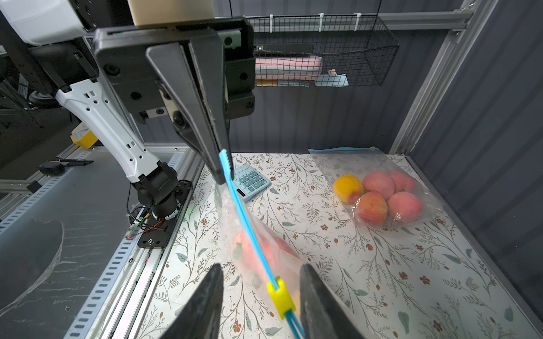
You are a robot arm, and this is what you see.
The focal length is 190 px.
<question>Would the peach near (372,207) remain out ahead of the end effector after it moves 0.1 meters forward? Return a boolean.</question>
<answer>True</answer>
<question>The gripper must shift which way to line up with the peach near (372,207), left or right?</question>
<answer>Right.</answer>
